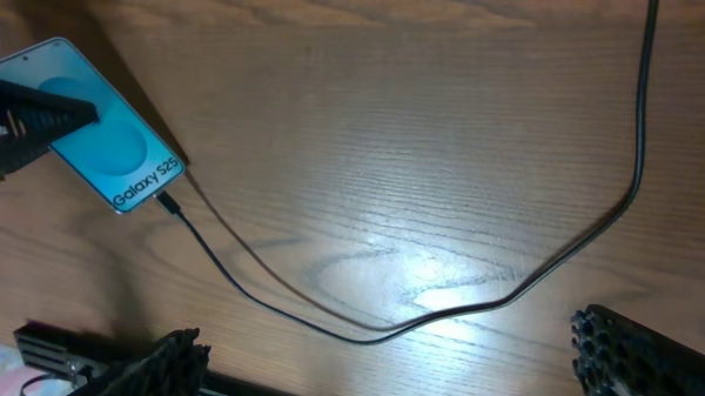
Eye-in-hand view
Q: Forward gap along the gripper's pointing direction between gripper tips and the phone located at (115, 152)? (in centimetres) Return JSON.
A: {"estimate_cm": 24.1}
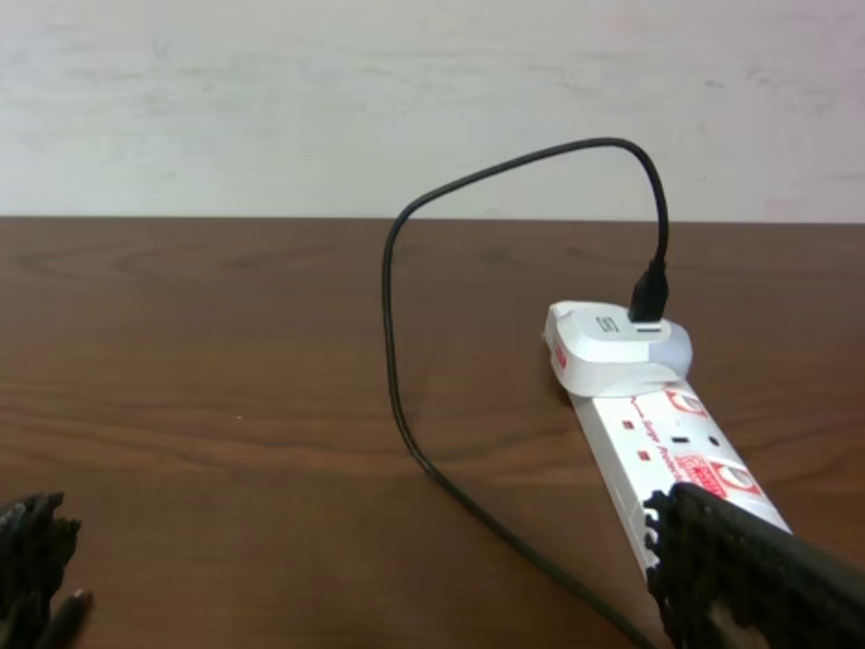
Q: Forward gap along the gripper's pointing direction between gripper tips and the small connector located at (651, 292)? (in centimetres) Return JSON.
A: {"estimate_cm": 23.7}
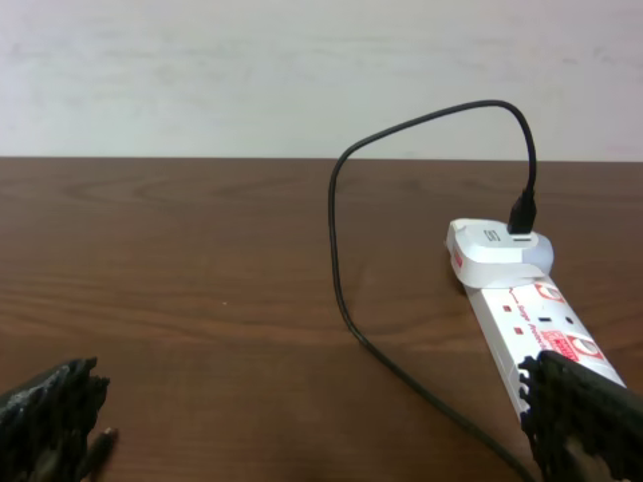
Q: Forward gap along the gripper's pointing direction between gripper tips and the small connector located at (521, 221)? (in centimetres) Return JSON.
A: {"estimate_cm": 23.6}
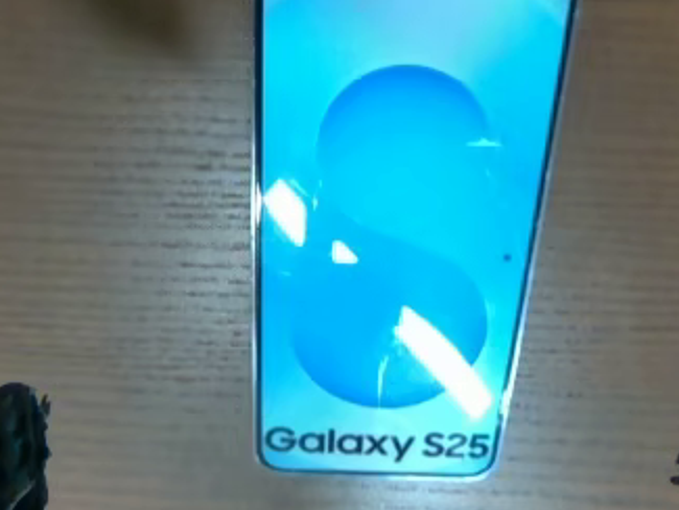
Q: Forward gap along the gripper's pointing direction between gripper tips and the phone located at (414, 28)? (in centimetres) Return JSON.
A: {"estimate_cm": 7.6}
